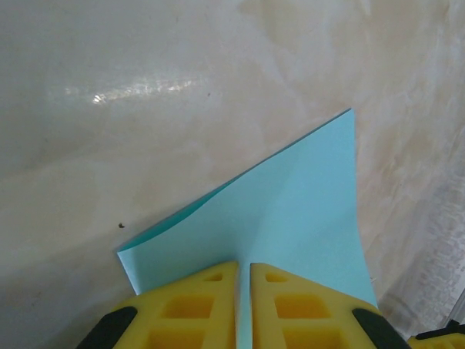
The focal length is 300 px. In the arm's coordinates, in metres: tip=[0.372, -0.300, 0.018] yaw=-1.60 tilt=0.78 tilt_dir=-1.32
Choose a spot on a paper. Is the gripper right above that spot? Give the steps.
Paper: at (293, 210)
Where the gripper would land: (238, 273)
Offset right in the picture ≈ 0.025 m
Offset up in the picture ≈ 0.015 m
Picture right, in the arm's axes = (cos(yaw), sin(yaw)) = (cos(-1.60), sin(-1.60)) = (-0.029, -1.000)
Picture up, in the arm's axes = (-sin(yaw), cos(yaw)) = (1.000, -0.029)
Move = offset right × picture right + offset up × picture up = 0.025 × (-0.029, -1.000) + 0.015 × (1.000, -0.029) = (0.014, -0.025) m
New position = tip + move = (0.372, -0.300) + (0.014, -0.025) = (0.386, -0.325) m
Distance to move = √(0.014² + (-0.025)²) = 0.029 m
Lined up (within 0.02 m)? 0.029 ≥ 0.02, so no
